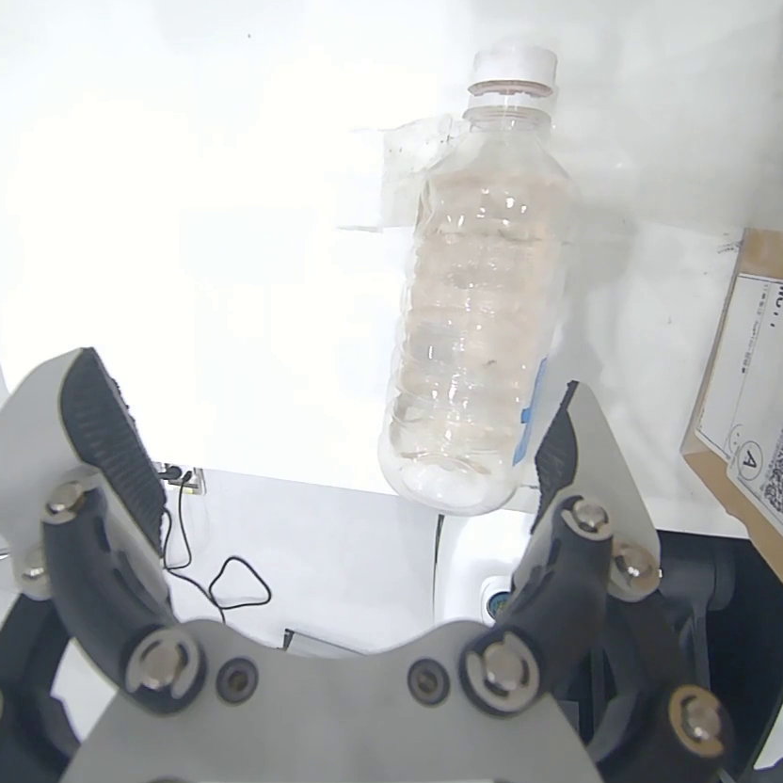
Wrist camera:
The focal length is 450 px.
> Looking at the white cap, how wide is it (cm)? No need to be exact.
2 centimetres
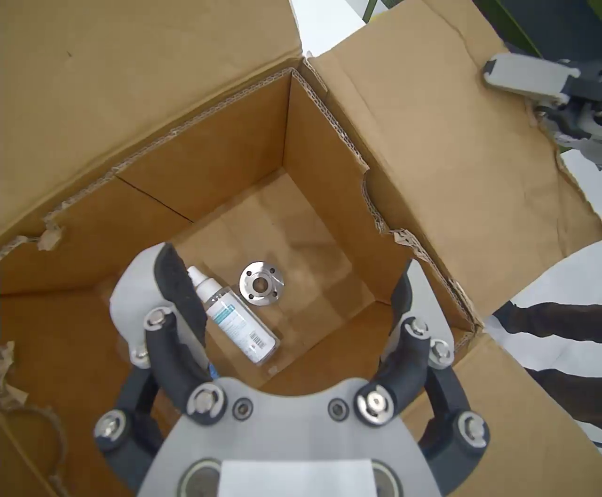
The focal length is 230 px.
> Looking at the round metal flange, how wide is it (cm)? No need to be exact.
6 centimetres
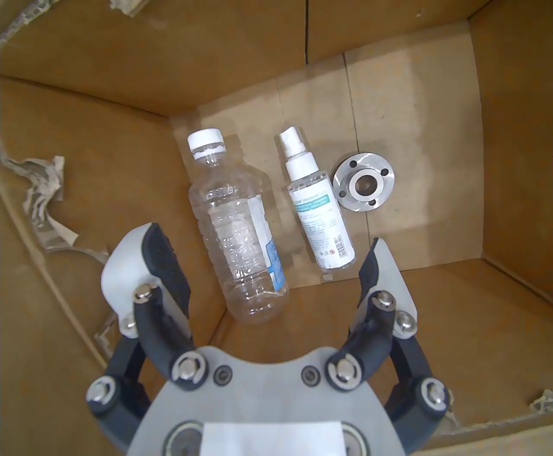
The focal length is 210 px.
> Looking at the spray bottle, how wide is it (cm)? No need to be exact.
4 centimetres
